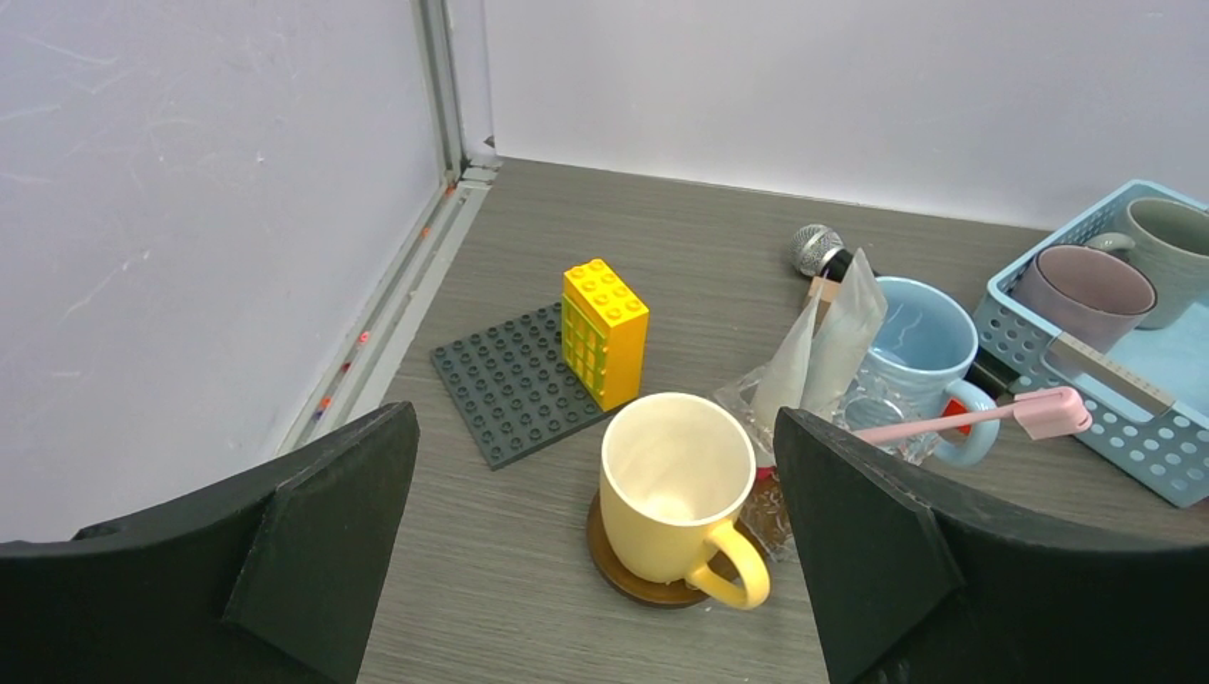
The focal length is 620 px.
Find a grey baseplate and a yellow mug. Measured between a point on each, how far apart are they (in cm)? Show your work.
Grey baseplate: at (522, 399), depth ≈ 48.9 cm
Yellow mug: at (677, 456), depth ≈ 37.9 cm
Gap across the image ≈ 11.3 cm
Depth gap = 48.9 − 37.9 = 11.0 cm
Straight-line distance = √(gap across the image² + depth gap²) = √(11.3² + 11.0²) = 15.8 cm
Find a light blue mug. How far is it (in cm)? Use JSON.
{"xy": [925, 317], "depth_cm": 44.8}
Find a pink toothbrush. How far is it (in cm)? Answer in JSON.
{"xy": [1051, 413], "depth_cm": 29.6}
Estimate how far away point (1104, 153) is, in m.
0.642
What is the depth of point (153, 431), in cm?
37.8
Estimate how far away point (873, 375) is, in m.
0.392
